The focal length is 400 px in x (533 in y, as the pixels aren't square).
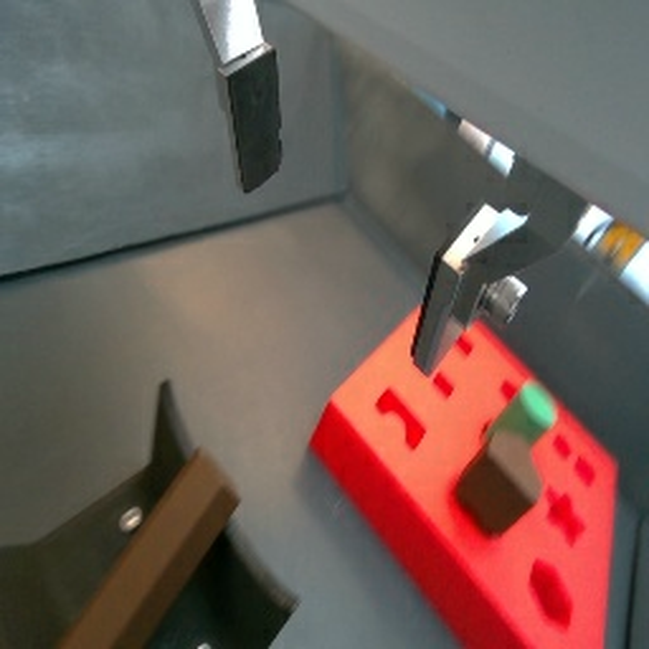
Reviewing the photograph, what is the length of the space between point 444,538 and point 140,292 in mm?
297

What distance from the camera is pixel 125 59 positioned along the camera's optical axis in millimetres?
378

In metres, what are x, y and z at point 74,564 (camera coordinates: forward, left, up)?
(0.225, 0.139, -0.103)

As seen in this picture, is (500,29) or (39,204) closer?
(500,29)

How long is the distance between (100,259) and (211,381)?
13.9cm

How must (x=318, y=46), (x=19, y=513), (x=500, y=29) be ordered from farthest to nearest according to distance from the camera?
(x=318, y=46), (x=19, y=513), (x=500, y=29)

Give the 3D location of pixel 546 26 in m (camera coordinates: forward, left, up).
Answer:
(0.063, -0.037, 0.036)

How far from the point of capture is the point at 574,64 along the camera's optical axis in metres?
0.062

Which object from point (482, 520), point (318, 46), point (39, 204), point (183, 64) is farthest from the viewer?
point (318, 46)

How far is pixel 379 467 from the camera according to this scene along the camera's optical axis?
29.8 cm

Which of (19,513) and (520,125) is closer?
(520,125)

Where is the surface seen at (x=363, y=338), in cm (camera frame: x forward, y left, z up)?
(44.7, -5.2, -1.2)

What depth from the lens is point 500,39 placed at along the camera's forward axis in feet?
0.225

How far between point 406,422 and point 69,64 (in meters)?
0.377

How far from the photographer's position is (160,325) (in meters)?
0.349

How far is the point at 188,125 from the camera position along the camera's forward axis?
0.425m

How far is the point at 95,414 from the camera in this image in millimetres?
283

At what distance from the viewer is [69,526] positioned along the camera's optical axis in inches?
9.23

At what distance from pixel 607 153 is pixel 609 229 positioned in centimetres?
54.0

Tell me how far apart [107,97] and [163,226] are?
100mm

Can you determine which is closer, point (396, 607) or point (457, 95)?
point (457, 95)

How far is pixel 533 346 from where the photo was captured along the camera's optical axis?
1.637 ft

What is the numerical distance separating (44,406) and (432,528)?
0.920 ft
